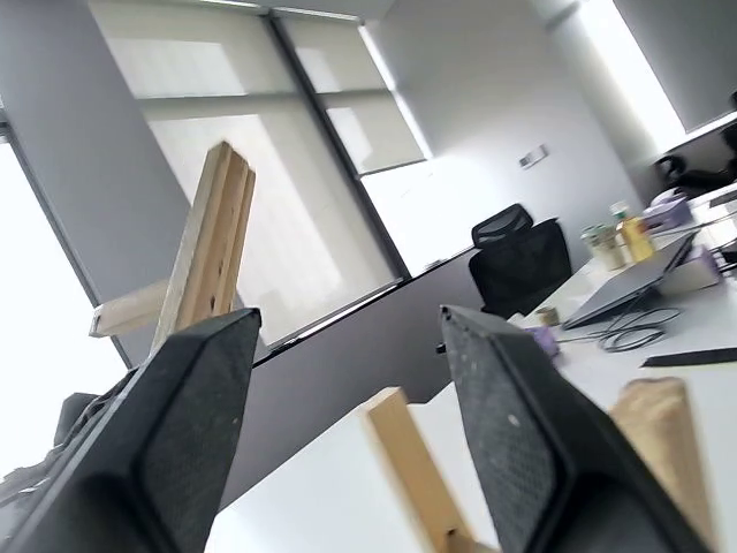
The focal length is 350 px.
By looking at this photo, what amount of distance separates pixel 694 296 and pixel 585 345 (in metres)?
0.221

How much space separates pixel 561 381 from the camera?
0.063m

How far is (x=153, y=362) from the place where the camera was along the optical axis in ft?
0.229

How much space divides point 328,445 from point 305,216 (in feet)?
4.601

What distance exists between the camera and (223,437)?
8.0cm

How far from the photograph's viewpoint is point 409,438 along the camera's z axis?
0.240 meters

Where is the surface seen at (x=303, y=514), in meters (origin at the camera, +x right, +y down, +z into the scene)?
(-0.094, 0.372, 0.599)

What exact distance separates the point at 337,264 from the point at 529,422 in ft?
6.325

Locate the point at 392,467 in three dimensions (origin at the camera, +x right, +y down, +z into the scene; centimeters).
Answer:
(2.2, 11.2, 23.0)

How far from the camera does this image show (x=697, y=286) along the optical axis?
2.289 feet

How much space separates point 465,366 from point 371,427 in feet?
0.564

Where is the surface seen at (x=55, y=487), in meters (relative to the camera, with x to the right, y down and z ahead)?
(-0.042, 0.027, 0.048)

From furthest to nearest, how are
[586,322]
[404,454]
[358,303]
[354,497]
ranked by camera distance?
[358,303] → [586,322] → [354,497] → [404,454]

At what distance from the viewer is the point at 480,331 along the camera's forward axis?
0.076m

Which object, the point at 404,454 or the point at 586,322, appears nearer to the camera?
the point at 404,454

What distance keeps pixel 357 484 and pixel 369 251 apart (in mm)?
1615

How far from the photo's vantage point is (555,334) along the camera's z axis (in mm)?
824

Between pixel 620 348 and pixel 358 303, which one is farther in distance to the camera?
pixel 358 303

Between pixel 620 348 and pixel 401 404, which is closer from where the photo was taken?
pixel 401 404

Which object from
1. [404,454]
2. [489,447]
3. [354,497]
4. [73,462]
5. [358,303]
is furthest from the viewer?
[358,303]

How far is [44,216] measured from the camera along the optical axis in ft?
4.443

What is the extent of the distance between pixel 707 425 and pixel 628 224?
0.819 meters

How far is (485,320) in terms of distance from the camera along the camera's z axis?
0.083 meters
